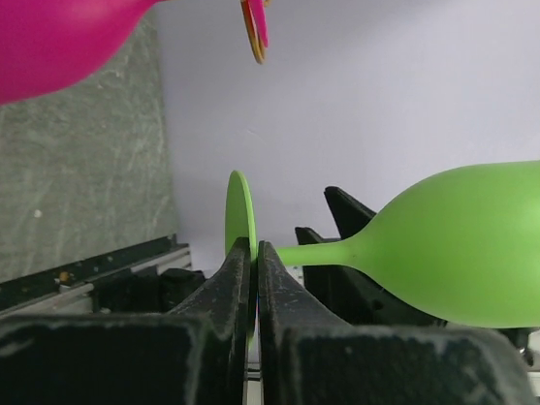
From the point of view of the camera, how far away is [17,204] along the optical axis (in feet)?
1.430

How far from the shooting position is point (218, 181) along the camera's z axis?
35.70 inches

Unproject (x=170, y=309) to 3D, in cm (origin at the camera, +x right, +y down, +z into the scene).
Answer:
(-16.0, 17.1, 60.4)

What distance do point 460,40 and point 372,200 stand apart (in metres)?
0.381

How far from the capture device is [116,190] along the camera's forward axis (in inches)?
25.64

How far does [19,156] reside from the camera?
445 mm

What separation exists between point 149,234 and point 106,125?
23.3 cm

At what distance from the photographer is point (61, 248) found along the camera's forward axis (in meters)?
0.502

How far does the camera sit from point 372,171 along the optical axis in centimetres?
84.5

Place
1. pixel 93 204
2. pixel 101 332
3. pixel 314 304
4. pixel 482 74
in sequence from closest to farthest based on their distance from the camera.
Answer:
pixel 101 332 < pixel 314 304 < pixel 93 204 < pixel 482 74

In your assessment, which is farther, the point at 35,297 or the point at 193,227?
the point at 193,227

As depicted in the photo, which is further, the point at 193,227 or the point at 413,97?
the point at 193,227

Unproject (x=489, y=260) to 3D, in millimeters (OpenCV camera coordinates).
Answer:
(86, 23, 151)

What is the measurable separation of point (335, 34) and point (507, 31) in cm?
34.6

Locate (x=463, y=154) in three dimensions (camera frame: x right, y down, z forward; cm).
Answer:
(41.1, -10.2, 80.8)

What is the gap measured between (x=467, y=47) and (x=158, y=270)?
0.791 meters

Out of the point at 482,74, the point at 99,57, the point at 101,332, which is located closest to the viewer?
the point at 101,332

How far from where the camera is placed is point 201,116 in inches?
35.72

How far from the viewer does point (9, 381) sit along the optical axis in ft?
0.100

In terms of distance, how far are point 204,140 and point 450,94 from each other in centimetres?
55.7

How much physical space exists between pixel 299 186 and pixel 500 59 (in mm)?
492

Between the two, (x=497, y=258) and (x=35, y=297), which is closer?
(x=497, y=258)

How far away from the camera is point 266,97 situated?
2.888 ft
